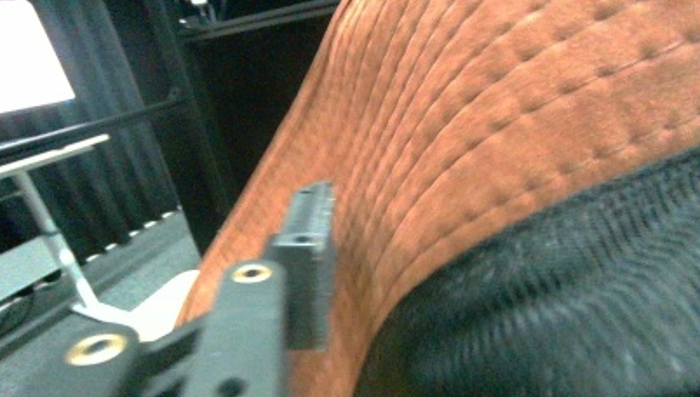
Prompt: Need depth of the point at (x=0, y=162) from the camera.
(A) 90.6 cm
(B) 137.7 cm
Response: (A)

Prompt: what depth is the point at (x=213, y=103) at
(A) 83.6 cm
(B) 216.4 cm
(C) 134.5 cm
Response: (C)

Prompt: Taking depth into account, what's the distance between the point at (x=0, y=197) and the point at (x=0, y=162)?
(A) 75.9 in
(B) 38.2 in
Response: (B)

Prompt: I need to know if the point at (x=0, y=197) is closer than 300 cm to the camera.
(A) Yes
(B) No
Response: (A)

